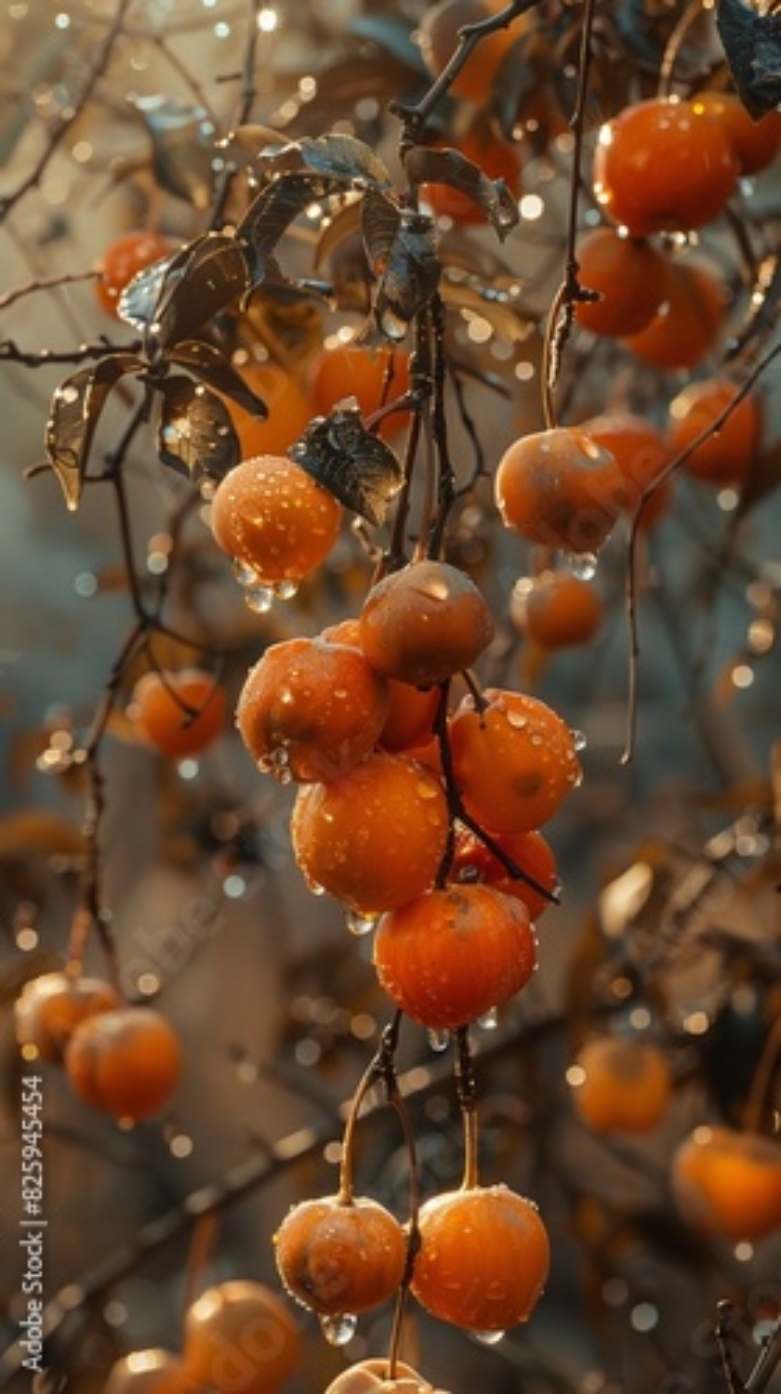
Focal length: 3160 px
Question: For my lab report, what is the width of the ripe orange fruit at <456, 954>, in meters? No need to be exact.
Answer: roughly 0.04 m

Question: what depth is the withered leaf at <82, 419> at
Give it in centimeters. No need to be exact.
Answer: roughly 83 cm

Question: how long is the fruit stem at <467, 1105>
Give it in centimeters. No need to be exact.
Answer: roughly 4 cm

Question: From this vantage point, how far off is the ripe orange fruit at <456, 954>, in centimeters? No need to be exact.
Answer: roughly 75 cm

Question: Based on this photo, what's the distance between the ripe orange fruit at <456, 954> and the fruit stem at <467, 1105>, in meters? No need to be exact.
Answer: roughly 0.05 m

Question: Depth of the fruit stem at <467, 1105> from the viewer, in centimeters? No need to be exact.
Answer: roughly 78 cm

